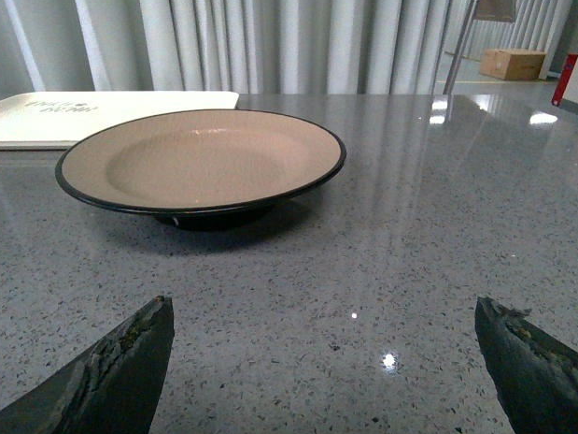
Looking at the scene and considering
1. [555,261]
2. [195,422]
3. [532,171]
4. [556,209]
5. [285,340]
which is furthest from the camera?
[532,171]

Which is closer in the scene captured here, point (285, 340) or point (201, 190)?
point (285, 340)

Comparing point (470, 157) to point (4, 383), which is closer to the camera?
point (4, 383)

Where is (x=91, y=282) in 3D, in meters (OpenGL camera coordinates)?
(-0.123, -0.040, -0.228)

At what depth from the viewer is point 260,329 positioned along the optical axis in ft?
0.638

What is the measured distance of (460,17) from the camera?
2.378 ft

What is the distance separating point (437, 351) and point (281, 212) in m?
0.162

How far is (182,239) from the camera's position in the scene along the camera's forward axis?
0.881 ft

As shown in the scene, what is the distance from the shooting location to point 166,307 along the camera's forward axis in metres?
0.094

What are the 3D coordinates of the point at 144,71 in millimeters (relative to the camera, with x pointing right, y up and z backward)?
(-277, 278, -711)

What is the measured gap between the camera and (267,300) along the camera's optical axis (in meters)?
0.214

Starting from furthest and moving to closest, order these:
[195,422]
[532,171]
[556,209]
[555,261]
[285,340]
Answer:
1. [532,171]
2. [556,209]
3. [555,261]
4. [285,340]
5. [195,422]

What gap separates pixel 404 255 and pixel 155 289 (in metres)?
0.165

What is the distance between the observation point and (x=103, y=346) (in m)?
0.075

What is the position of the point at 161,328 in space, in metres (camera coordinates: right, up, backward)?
(-0.031, -0.027, -0.090)

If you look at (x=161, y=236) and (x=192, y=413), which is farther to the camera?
(x=161, y=236)

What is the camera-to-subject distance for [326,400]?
15.9cm

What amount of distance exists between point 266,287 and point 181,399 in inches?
3.24

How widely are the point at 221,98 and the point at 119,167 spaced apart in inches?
14.62

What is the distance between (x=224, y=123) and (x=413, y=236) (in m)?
0.218

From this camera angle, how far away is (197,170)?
33.6 cm

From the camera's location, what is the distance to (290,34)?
2.183 ft

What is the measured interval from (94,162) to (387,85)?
0.588 metres
